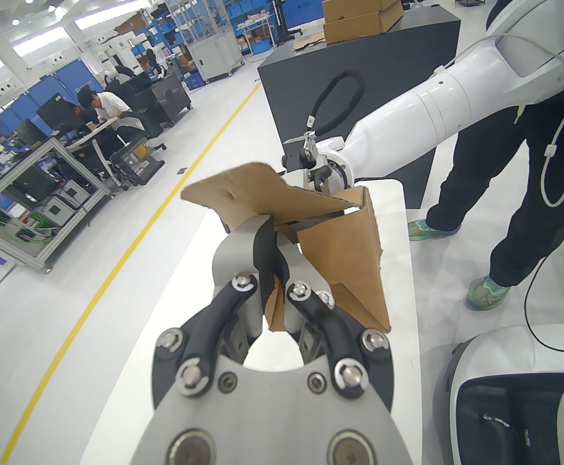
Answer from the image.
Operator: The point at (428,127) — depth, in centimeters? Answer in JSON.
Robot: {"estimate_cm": 25}
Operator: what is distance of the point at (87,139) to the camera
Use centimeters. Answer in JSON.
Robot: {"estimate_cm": 234}
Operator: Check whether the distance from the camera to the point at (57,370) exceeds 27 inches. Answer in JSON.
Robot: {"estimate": true}
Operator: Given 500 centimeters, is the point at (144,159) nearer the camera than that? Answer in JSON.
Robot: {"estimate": true}
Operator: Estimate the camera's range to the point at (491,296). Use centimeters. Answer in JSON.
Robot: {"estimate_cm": 82}
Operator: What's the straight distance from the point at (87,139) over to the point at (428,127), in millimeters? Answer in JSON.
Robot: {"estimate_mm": 3316}
